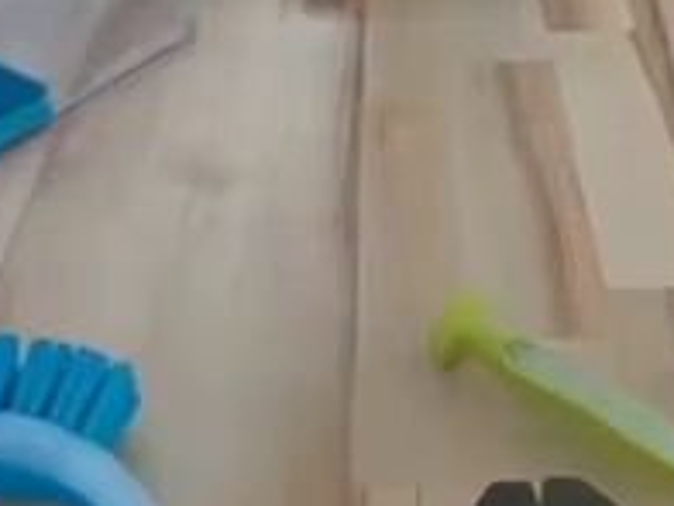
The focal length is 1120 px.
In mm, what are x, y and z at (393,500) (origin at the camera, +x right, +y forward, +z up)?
(18, 338, -76)

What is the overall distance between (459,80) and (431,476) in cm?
24.7

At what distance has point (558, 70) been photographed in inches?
21.29

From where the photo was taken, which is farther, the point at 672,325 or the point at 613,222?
the point at 613,222

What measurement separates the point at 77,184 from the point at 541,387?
0.769 ft

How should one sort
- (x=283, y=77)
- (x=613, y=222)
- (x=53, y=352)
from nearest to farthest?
(x=53, y=352), (x=613, y=222), (x=283, y=77)

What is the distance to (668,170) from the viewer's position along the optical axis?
470 millimetres

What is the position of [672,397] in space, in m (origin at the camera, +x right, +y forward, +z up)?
(0.113, 0.364, -0.048)

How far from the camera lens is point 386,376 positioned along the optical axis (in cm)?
38.2

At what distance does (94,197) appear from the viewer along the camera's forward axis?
479mm

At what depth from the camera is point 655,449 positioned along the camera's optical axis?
0.321 m

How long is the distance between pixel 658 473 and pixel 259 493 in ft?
0.403

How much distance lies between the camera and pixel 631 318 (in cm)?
39.6

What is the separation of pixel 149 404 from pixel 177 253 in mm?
83

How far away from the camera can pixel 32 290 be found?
43.1cm

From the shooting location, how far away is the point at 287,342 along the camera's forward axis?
39.9 cm

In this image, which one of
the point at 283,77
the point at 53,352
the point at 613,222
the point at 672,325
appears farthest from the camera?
the point at 283,77

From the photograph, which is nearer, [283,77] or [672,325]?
[672,325]

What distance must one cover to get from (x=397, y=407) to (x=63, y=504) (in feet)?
0.360

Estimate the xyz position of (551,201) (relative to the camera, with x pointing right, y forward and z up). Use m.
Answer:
(0.089, 0.457, 0.021)

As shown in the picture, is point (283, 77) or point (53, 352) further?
point (283, 77)

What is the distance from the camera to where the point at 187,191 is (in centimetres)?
47.7

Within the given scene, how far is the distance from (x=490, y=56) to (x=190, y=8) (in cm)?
16.7
